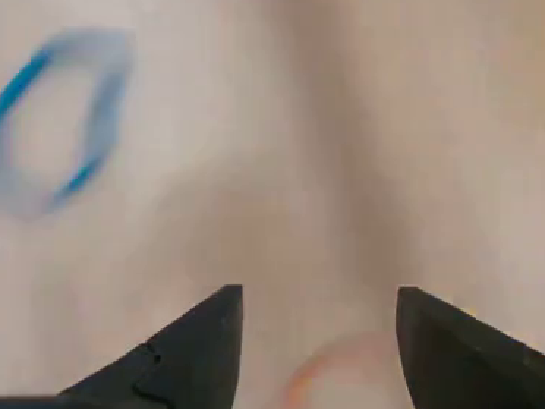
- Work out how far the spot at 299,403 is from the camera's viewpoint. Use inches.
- ~7.6 inches.
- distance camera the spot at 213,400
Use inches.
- ~3.0 inches.
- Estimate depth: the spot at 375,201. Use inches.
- ~7.7 inches.
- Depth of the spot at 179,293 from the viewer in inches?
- ~7.5 inches.
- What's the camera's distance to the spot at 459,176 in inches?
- ~7.8 inches.
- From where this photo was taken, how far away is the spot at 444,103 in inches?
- ~7.8 inches.
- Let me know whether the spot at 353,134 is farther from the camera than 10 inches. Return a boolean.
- False
